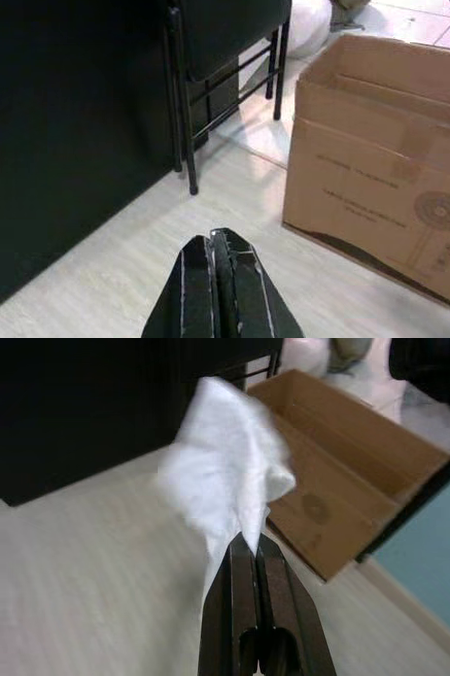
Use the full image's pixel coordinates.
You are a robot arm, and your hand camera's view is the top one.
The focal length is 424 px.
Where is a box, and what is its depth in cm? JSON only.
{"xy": [394, 192], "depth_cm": 74.3}
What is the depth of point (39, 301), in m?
0.991
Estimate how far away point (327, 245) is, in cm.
96.9
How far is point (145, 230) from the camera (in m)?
1.085
